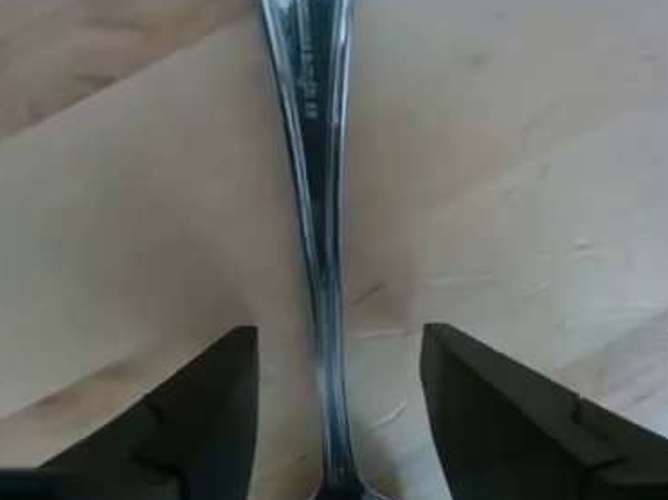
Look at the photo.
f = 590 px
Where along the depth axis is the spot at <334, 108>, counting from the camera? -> 9.8cm
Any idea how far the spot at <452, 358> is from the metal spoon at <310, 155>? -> 4.1cm
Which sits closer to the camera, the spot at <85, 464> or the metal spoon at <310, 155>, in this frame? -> the spot at <85, 464>
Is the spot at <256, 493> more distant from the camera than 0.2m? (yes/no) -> no
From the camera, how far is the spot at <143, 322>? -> 10.5cm
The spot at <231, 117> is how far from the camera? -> 9.6cm
